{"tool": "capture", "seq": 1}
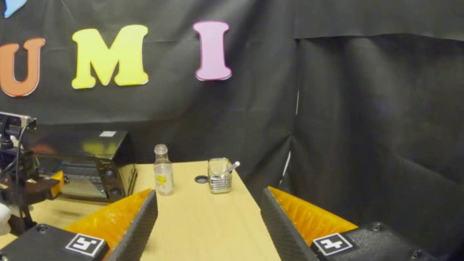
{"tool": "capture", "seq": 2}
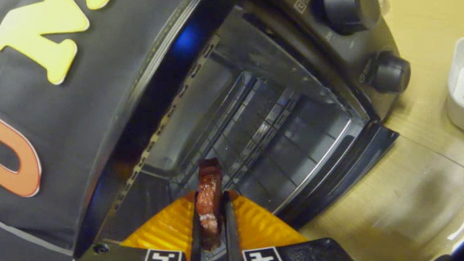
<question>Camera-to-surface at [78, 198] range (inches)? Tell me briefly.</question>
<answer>Estimated at 18.5 inches.</answer>
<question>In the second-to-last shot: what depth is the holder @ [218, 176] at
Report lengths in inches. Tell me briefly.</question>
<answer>Approximately 26.3 inches.</answer>
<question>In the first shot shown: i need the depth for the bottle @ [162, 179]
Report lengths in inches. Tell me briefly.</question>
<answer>It's roughly 24.2 inches from the lens.</answer>
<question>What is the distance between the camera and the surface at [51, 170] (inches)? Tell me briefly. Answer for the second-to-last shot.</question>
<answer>That's 21.1 inches.</answer>
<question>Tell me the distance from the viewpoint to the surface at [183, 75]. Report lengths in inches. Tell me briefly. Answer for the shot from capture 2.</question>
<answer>I'd say 3.1 inches.</answer>
